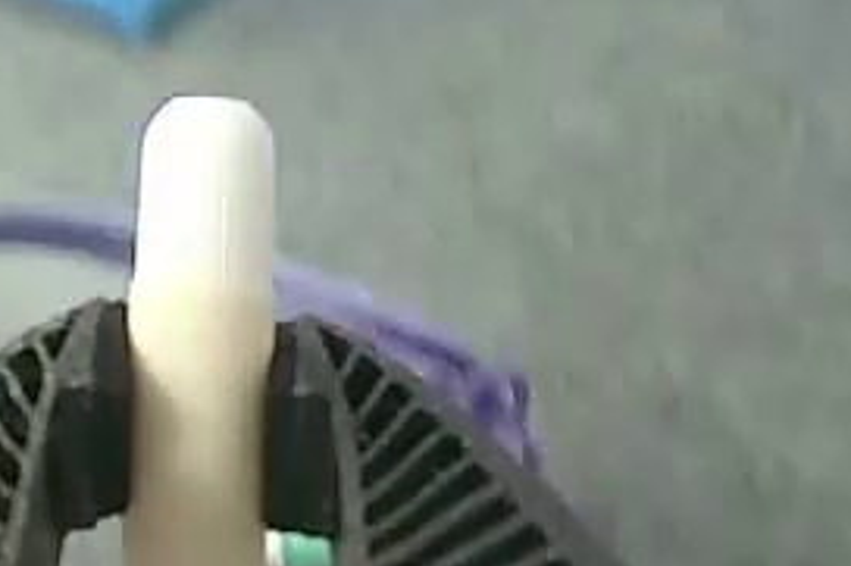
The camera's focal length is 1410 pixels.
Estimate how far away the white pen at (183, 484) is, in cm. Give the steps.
Real size ≈ 1.1 cm
Endpoints: (132, 483), (257, 486)
Size in pixels = sqrt((257 - 132)^2 + (486 - 483)^2) = 125 px
Depth = focal length * real size / size in pixels = 1410 * 1.1 / 125 = 12.4 cm
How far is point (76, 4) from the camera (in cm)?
72.1
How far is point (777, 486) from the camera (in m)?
0.430
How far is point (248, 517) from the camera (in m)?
0.129
